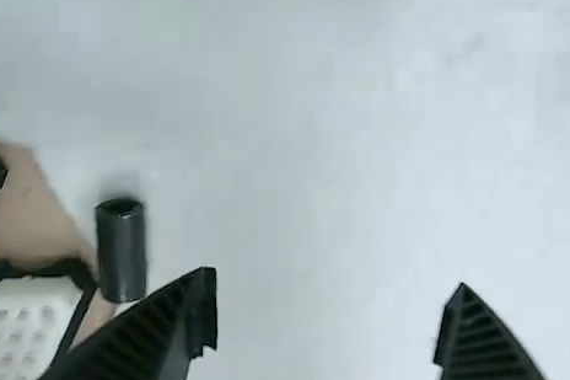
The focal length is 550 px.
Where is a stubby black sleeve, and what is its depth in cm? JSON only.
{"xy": [119, 249], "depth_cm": 19.1}
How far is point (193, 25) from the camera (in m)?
0.178
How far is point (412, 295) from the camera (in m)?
0.211
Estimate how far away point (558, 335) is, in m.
0.214
